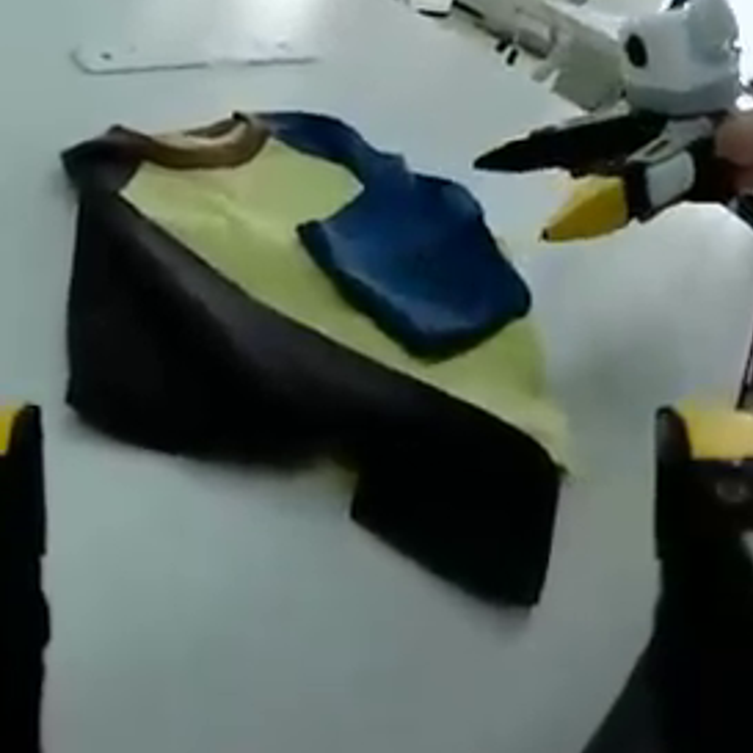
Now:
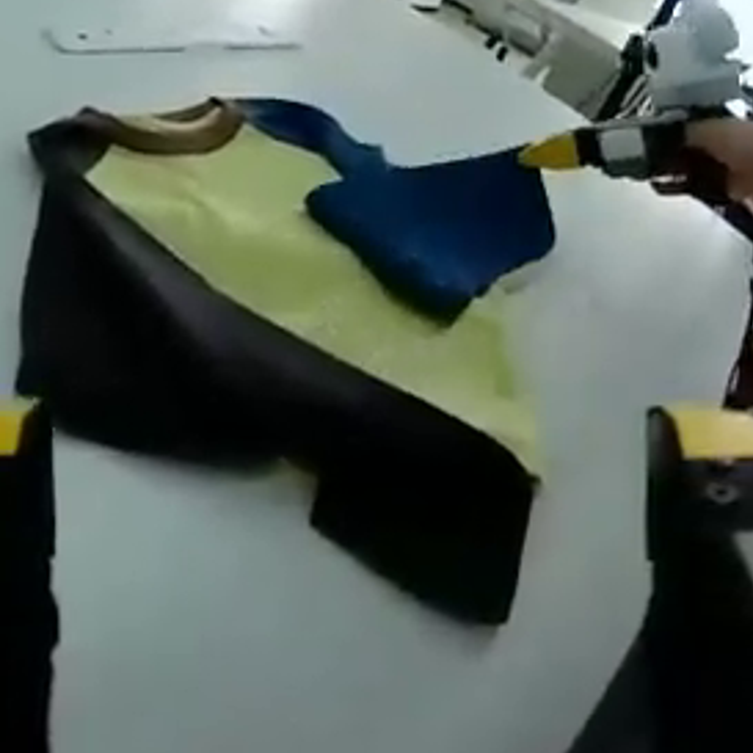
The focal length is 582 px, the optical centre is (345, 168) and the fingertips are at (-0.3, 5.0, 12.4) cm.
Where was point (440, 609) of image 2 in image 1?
[474, 593]
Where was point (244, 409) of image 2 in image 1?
[286, 411]
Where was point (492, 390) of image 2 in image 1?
[520, 386]
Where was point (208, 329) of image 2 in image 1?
[248, 336]
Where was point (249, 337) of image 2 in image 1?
[288, 343]
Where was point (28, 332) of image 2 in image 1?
[75, 345]
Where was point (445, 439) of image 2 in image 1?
[478, 435]
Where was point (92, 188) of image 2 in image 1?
[128, 204]
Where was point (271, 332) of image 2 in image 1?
[309, 337]
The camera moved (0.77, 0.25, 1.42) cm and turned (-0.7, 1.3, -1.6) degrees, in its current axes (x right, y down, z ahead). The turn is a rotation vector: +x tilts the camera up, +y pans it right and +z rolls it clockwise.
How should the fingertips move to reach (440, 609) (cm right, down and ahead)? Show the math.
Match in image 1: (474, 593)
Lens distortion: noticeable, but triangulation still works here
Corrected for the turn = (474, 593) rotated by (0.7, -1.3, 1.6) degrees = (448, 584)
Shift in y = 584 − 609 = -25 px
Pixels from centre = 584 − 168 = 416 px
Depth = (focal length × move down − pixels from centre × move ahead) ÷ shift = (582 × 0.25 − 416 × 1.42) ÷ (-25) = (145.5 − 590.72) ÷ (-25) = -445.22 ÷ (-25) = 17.8 cm
Right of the camera ≈ 3.7 cm
Down from the camera ≈ 17.4 cm
Offset = (right, down, depth) − fingertips = (3.7, 17.4, 17.8) − (-0.3, 5.0, 12.4) = (4.0, 12.4, 5.4) cm
Is that point where the fingertips would close? no
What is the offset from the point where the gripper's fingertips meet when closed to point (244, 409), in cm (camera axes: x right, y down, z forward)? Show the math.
Match in image 1: (286, 411)
Lens distortion: too large to triangulate
Depth by eye ≈ 21.9 cm
Right of the camera ≈ -4.1 cm
Down from the camera ≈ 9.8 cm
Offset = (right, down, depth) − fingertips = (-4.1, 9.8, 21.9) − (-0.3, 5.0, 12.4) = (-3.8, 4.8, 9.5) cm
Is that point where the fingertips would close? no
